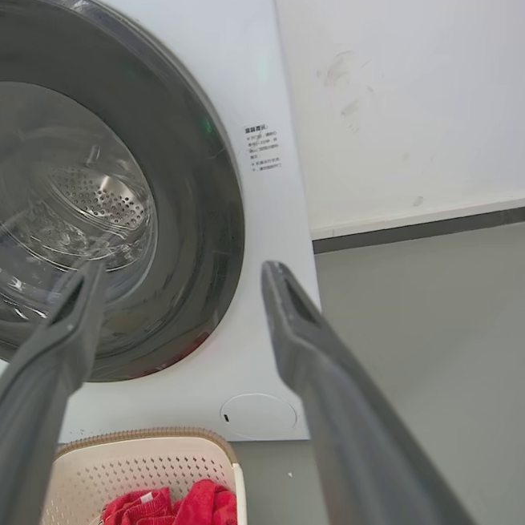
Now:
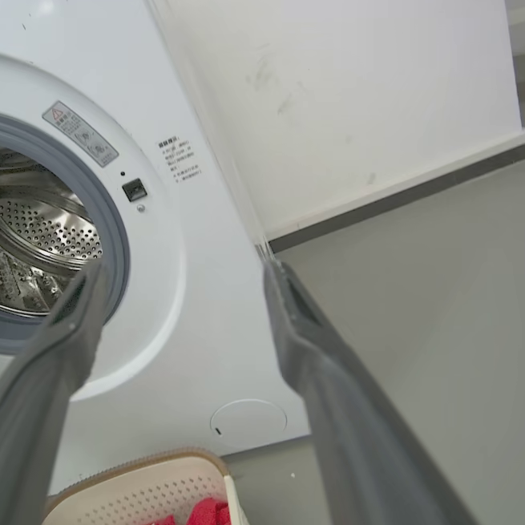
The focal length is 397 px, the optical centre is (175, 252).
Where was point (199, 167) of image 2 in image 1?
[280, 160]
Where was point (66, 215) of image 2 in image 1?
[108, 178]
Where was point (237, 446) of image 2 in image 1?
[244, 436]
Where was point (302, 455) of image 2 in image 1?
[302, 454]
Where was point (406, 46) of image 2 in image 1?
[488, 74]
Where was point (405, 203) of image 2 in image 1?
[445, 232]
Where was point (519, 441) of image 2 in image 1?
[522, 489]
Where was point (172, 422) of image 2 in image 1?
[184, 401]
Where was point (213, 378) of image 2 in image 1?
[235, 368]
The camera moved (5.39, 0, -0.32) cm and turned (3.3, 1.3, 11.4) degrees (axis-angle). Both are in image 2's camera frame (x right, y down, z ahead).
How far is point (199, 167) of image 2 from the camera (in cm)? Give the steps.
Match in image 1: (280, 160)
Lens distortion: small
With the camera's turn undone = (280, 160) rotated by (-3.3, -1.3, -11.4) degrees = (252, 166)
Disparity in x = 252 - 199 = 53 px
Pixels from centre = 252 - 175 = 77 px
Depth = (focal length * move right - pixels from centre * move ahead) / disparity = (397 * 5.39 - 77 * (-0.32)) / 53 = (2139.83 - (-24.64)) / 53 = 2164.47 / 53 = 40.8 cm
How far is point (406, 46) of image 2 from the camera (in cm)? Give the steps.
Match in image 1: (488, 74)
Lens distortion: too large to triangulate
Depth ≈ 85.5 cm
